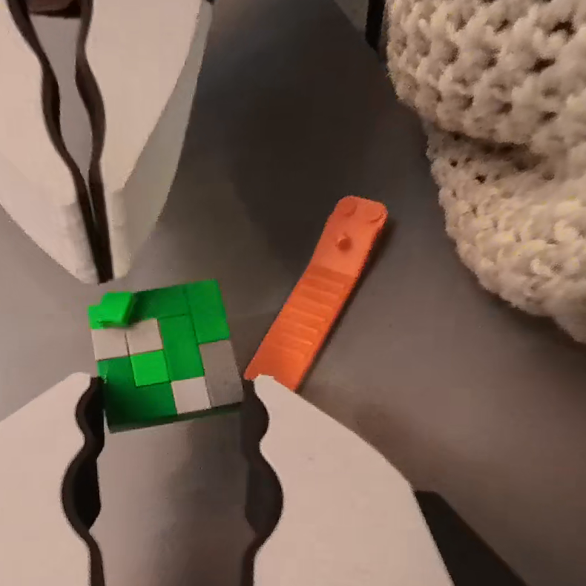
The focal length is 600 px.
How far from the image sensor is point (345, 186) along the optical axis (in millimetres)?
227

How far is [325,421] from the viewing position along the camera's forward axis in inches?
4.39

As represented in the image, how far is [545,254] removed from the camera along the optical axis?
0.13 metres

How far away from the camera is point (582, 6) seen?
0.11m

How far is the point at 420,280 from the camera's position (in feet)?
0.66

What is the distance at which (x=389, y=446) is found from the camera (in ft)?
0.54

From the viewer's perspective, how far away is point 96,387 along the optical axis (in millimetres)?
115
